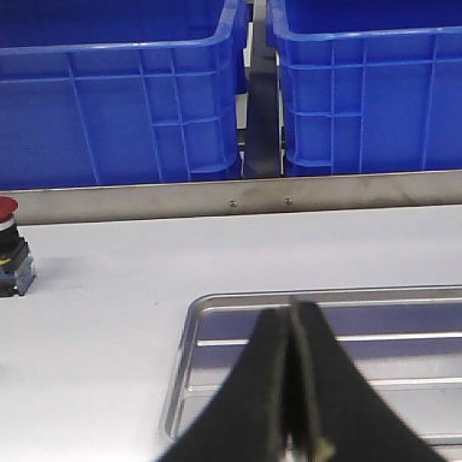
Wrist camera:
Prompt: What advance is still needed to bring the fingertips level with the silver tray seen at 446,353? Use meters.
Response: 0.237 m

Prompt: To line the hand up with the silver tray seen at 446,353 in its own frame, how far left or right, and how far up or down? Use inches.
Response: 4.2 in to the right; 6.7 in down

